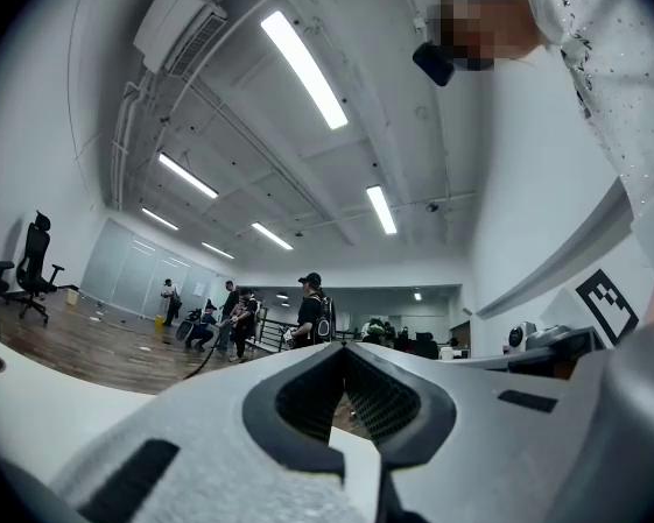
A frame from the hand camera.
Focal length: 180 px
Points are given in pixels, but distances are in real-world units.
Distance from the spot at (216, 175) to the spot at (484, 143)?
Approx. 16 feet.

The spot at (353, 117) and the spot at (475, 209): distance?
Approx. 8 feet.

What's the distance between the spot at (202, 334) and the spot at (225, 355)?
Approx. 2 feet.

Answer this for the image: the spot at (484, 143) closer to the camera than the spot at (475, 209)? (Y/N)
Y.

